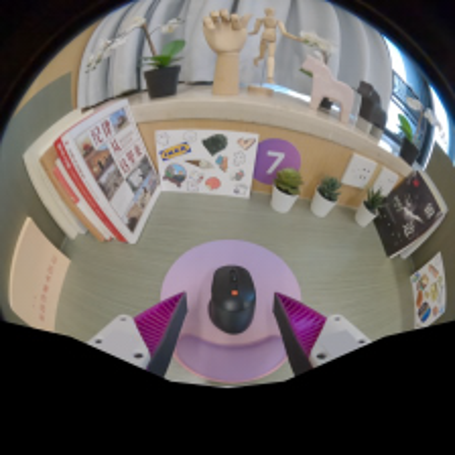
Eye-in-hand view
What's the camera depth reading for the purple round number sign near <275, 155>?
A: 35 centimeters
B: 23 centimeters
A
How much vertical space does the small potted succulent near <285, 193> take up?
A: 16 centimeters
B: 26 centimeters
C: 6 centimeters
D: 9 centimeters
D
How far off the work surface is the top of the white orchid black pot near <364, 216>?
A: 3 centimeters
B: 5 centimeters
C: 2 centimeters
B
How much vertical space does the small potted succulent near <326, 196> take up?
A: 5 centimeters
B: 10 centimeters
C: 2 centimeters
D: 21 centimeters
B
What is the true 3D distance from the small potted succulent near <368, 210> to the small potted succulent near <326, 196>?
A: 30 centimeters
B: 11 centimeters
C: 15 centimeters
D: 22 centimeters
C
